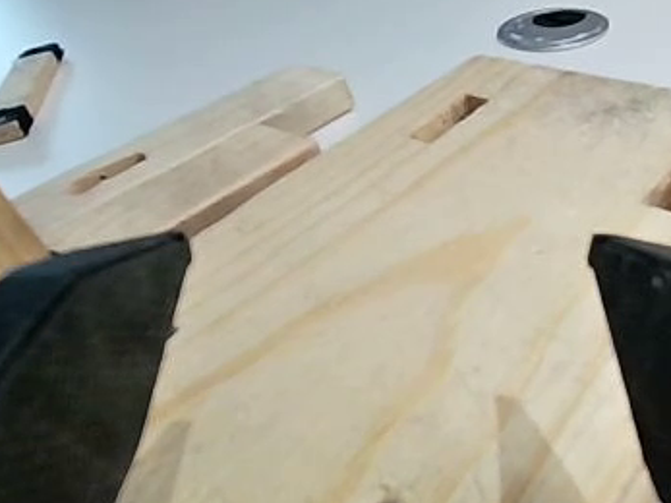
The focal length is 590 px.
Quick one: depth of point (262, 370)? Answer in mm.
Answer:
136 mm
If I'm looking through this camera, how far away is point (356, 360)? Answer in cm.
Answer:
13.3 cm
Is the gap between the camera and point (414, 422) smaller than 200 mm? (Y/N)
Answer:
Y
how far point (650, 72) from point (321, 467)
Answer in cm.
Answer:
23.8 cm
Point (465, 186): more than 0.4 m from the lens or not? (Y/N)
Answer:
N
